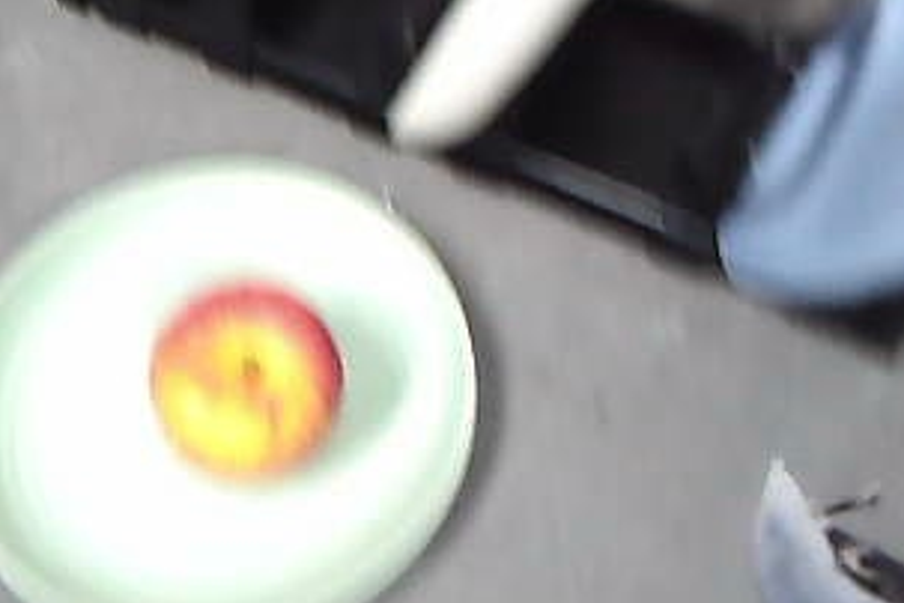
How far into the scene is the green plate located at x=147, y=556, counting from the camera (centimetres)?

That's 49.7 cm.

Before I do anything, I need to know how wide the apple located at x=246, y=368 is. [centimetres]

Around 6.6 cm across.

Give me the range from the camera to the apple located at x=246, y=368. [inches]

About 18.2 in.

